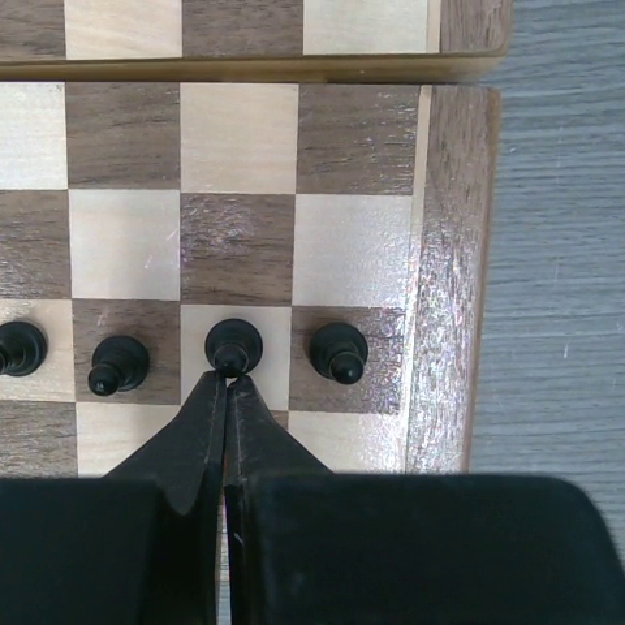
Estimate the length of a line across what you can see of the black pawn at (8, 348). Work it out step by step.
True size ≈ 1.5 cm
Endpoints: (8, 322), (8, 374)
Size in pixels = 374 − 322 = 52 px
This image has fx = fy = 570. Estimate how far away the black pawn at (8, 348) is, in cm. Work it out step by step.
Distance = focal length × true size ÷ size in pixels = 570 × 1.5 ÷ 52 = 16.4 cm
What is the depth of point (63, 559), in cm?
3.1
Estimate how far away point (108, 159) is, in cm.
15.0
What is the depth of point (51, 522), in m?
0.03
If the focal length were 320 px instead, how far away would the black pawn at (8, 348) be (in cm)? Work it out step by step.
Distance = focal length × true size ÷ size in pixels = 320 × 1.5 ÷ 52 = 9.2 cm
